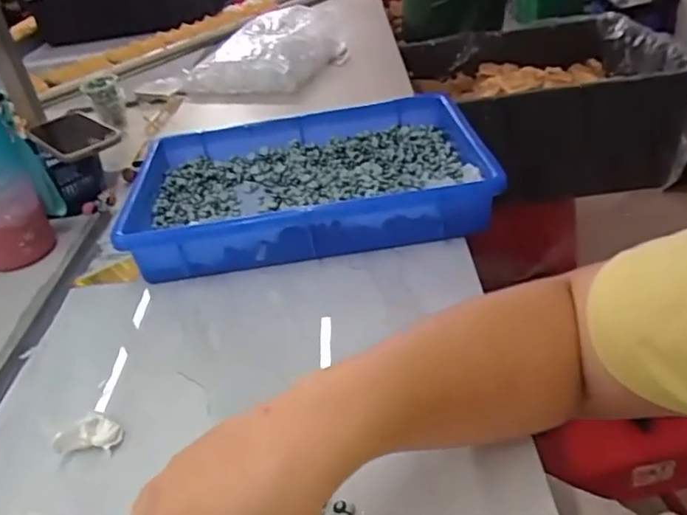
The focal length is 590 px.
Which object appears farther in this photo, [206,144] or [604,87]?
[604,87]

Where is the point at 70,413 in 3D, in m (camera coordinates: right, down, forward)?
(-0.213, 0.122, 0.449)

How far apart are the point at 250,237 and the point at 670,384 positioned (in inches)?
14.21

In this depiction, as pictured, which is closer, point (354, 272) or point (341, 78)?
point (354, 272)

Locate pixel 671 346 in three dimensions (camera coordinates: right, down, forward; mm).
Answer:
(161, 44, 297)

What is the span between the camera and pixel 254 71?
3.384ft

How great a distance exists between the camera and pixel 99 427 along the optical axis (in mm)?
415

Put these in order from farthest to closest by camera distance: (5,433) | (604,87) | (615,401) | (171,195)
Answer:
(604,87)
(171,195)
(5,433)
(615,401)

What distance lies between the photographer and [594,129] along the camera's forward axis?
44.17 inches

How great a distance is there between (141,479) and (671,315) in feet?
1.09

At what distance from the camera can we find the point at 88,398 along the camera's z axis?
460mm

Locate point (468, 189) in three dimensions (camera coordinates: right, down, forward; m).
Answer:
(0.113, -0.061, 0.540)

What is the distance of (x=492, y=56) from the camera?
1416 millimetres

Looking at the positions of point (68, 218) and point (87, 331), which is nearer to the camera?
point (87, 331)

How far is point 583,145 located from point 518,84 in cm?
24.8

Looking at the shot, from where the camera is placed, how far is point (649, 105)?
1114 millimetres

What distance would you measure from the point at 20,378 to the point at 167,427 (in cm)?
16.5

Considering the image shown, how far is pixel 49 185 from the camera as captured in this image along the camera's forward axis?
2.123ft

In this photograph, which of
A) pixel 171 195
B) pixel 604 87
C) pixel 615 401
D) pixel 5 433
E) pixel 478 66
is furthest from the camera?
pixel 478 66

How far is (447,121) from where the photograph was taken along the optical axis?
28.33 inches

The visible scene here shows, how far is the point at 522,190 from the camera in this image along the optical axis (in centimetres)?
120.2

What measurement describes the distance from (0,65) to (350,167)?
0.59 m

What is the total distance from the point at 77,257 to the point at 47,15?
4.172ft
